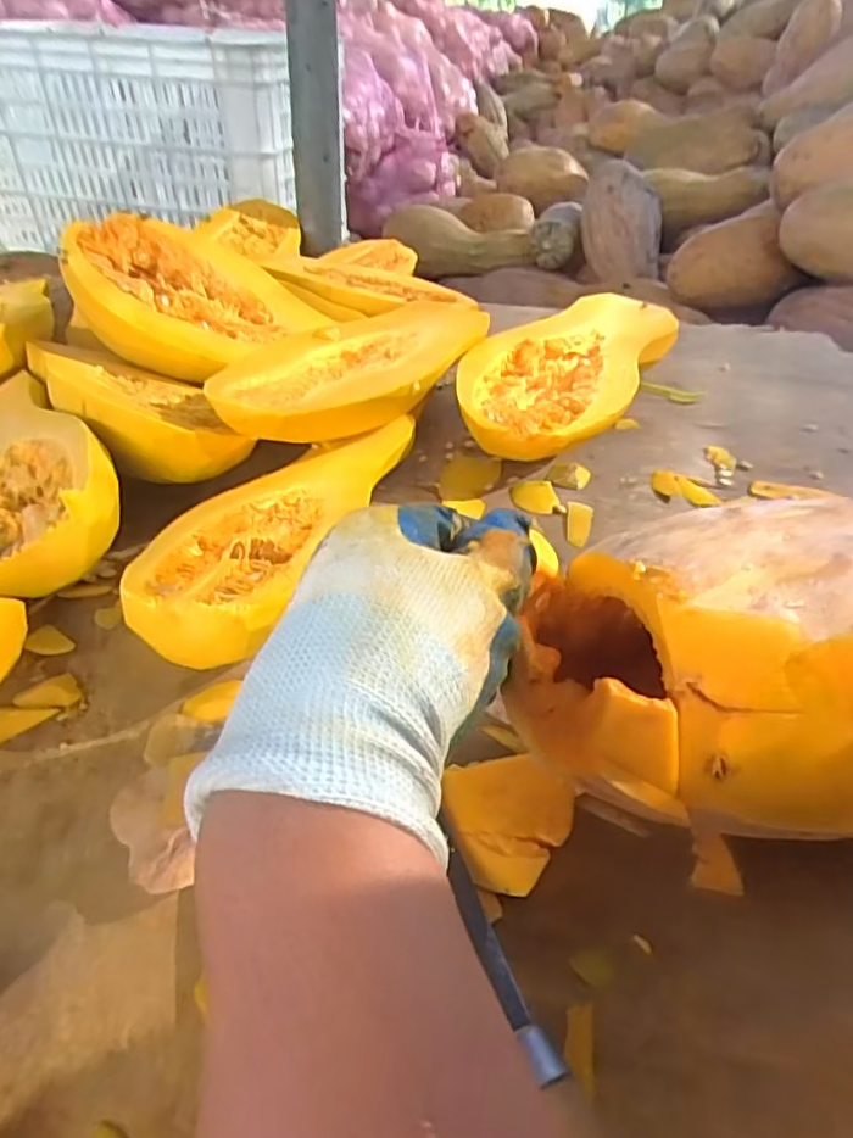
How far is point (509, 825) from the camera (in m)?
0.288
